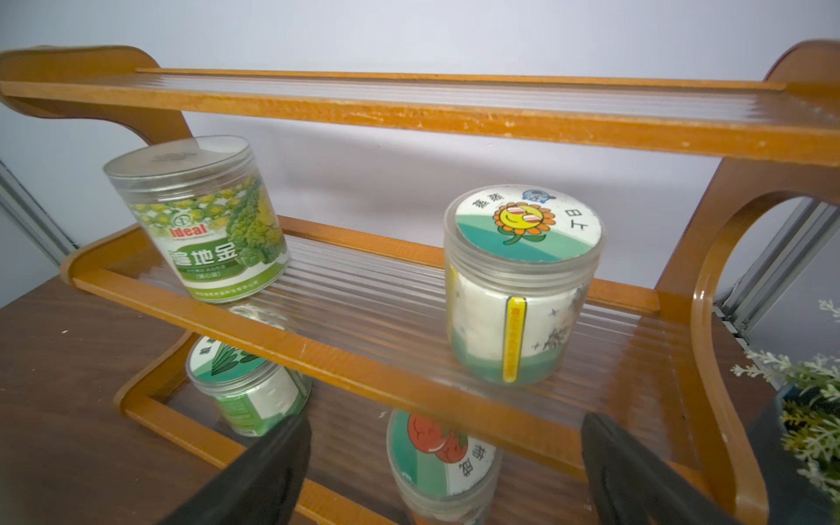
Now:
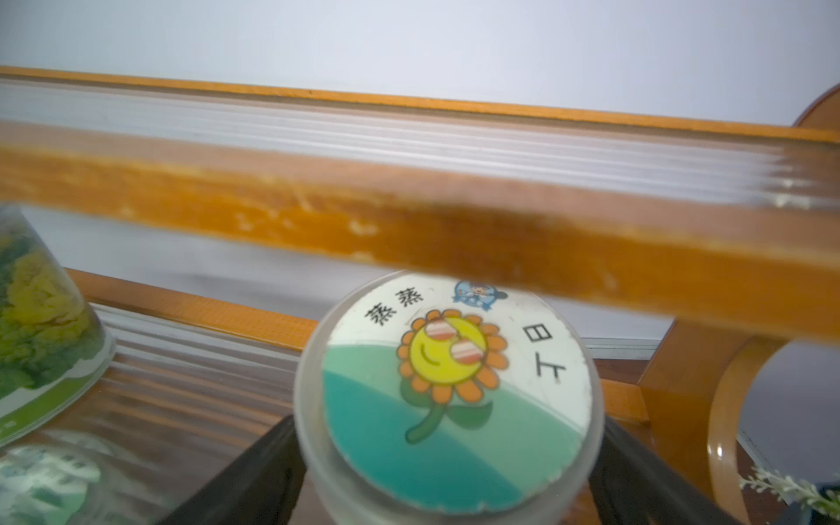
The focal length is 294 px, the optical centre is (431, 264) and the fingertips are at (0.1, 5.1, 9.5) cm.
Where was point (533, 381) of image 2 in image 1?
[568, 229]
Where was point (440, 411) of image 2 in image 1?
[519, 236]
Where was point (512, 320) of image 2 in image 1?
[558, 207]
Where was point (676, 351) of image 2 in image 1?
[681, 254]
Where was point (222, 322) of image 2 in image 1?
[350, 241]
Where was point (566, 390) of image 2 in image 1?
[586, 232]
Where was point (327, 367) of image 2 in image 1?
[458, 221]
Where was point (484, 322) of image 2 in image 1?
[542, 207]
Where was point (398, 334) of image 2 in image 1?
[492, 211]
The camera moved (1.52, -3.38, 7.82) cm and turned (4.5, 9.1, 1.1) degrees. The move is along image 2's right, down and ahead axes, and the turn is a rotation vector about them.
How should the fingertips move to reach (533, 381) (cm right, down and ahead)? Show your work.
In image 1: (568, 229)
Lens distortion: small, but non-square pixels can throw off triangulation
Depth by eye ~ 7.7 cm
Right of the camera ~ 2.7 cm
Down from the camera ~ 2.8 cm
Offset = (right, down, depth) - fingertips = (2.7, 2.8, 7.7) - (0.1, 5.1, 9.5) = (2.6, -2.3, -1.8) cm
Between the fingers? no
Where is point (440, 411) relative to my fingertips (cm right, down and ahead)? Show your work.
In image 1: (519, 236)
Lens distortion: small
Corrected for the turn = (519, 236) rotated by (-4.5, -9.1, -1.1) degrees = (469, 259)
Disparity in y = 259 - 411 = -152 px
Pixels from centre = 259 - 264 = -5 px
Depth = (focal length * move down - pixels from centre * move ahead) / disparity = (294 * (-3.38) - (-5) * 7.82) / (-152) = (-993.72 - (-39.1)) / (-152) = -954.62 / (-152) = 6.3 cm
Right of the camera ~ 0.2 cm
Down from the camera ~ 2.9 cm
Offset = (right, down, depth) - fingertips = (0.2, 2.9, 6.3) - (0.1, 5.1, 9.5) = (0.1, -2.2, -3.2) cm
Between the fingers? no
